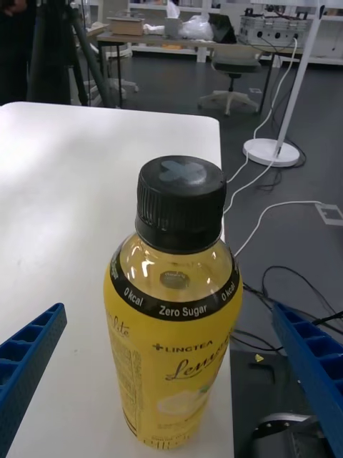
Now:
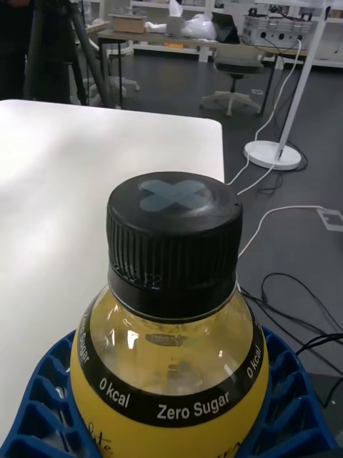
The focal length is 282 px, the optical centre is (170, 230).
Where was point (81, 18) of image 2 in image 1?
[81, 23]
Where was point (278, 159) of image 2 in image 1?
[276, 156]
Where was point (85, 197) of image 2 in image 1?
[91, 189]
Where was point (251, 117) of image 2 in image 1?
[250, 116]
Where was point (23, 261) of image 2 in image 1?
[39, 245]
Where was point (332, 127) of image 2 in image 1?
[330, 124]
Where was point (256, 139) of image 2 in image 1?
[255, 137]
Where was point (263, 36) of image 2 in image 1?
[259, 36]
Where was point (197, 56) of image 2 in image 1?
[195, 56]
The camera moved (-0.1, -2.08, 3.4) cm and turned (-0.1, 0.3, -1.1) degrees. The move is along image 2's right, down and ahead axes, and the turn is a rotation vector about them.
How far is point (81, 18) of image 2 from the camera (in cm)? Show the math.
Same point in image 1: (81, 23)
Lens distortion: small
With the camera's turn undone = (81, 23) rotated by (0.1, -0.3, 1.1) degrees = (83, 20)
Parallax in x = 83 - 81 = 2 px, too small to triangulate
Estimated depth ≈ 114.5 cm
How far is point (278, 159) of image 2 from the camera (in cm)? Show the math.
Same point in image 1: (276, 156)
Lens distortion: small
With the camera's turn undone = (276, 156) rotated by (0.1, -0.3, 1.1) degrees = (276, 158)
Parallax in x = 276 - 278 = -2 px, too small to triangulate
Estimated depth ≈ 212.3 cm
